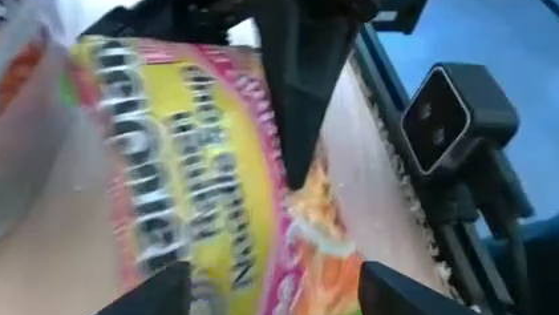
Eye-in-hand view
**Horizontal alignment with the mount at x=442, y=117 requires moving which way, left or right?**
right

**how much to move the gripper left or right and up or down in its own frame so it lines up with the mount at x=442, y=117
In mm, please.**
right by 91 and up by 23

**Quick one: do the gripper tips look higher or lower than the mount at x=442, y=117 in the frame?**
lower

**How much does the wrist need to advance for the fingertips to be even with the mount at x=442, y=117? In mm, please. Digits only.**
113

